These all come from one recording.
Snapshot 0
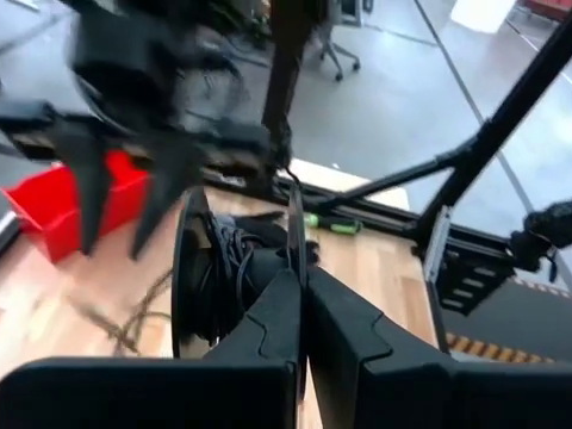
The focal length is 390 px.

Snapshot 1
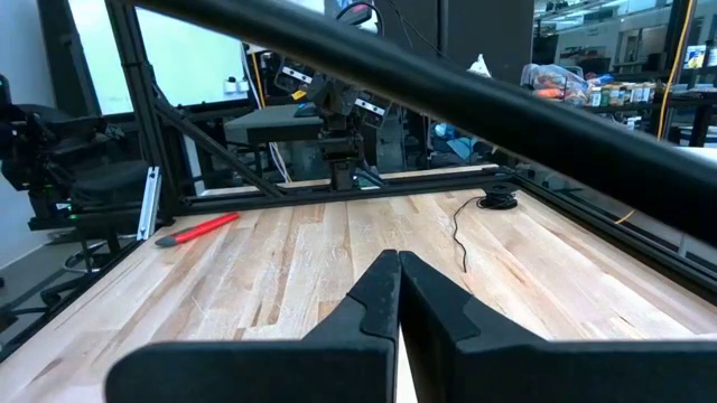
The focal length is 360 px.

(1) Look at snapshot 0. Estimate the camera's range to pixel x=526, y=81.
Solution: About 614 mm.
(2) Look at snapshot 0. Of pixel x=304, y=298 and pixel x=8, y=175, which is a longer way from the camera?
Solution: Pixel x=8, y=175.
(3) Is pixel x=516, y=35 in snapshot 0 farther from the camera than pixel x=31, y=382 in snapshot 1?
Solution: Yes.
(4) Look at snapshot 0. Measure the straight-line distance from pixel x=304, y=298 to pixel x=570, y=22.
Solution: About 668 mm.
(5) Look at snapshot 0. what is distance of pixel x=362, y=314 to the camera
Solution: About 75 mm.
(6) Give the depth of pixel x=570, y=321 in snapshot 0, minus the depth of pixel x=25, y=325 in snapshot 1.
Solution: 1498 mm.
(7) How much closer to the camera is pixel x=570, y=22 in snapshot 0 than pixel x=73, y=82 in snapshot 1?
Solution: 1719 mm.
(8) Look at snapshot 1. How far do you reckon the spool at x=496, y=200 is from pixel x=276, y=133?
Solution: About 658 mm.
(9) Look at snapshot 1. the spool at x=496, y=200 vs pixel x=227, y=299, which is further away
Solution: The spool at x=496, y=200.
